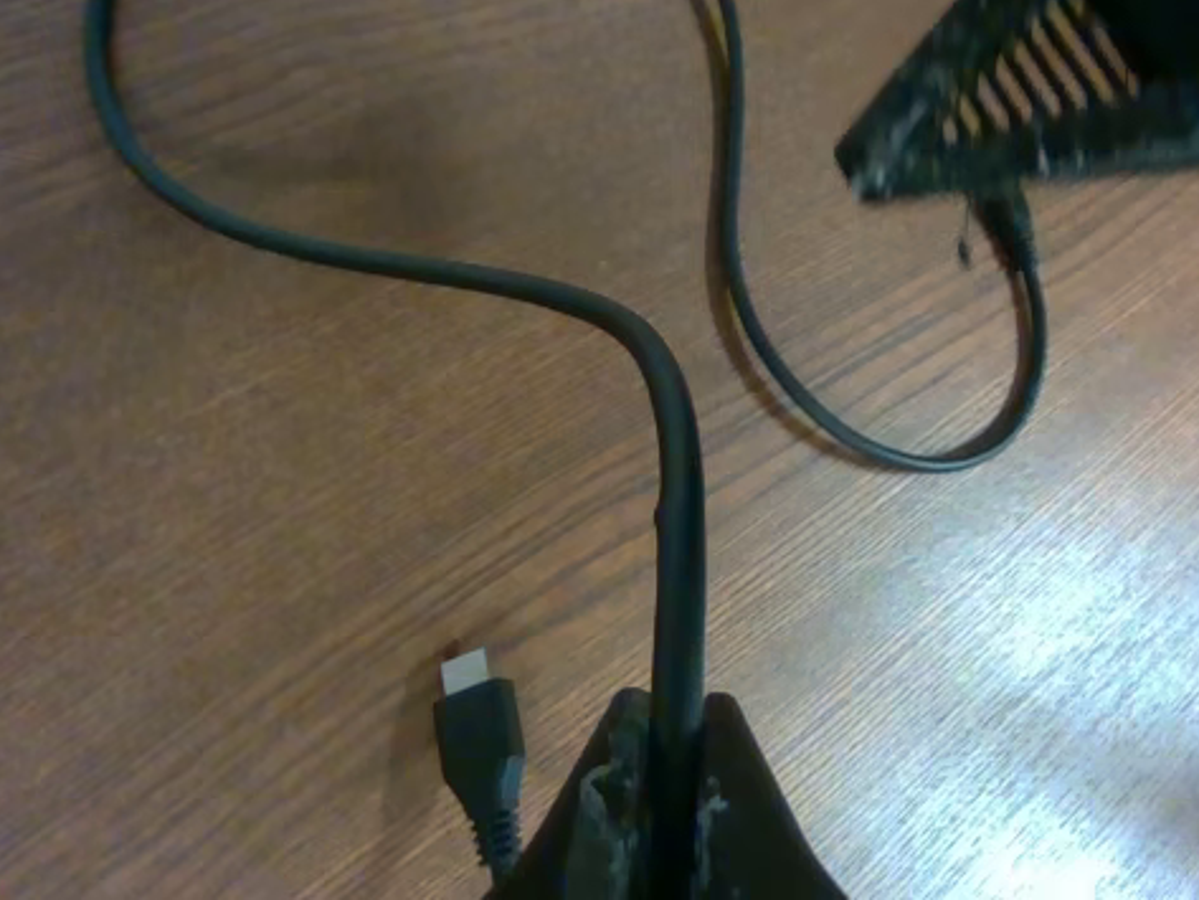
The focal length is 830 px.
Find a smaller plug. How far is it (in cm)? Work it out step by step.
Position in the image: (477, 718)
Edges: (445, 772), (522, 759)
Span in pixels = sqrt((522 - 445)**2 + (772 - 759)**2) = 78 px
True span ~ 2.0 cm
Depth = focal length * true span / span in pixels = 830 * 2.0 / 78 = 21.3 cm
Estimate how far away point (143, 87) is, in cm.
22.8
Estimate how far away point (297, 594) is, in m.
0.21
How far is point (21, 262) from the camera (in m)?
0.21
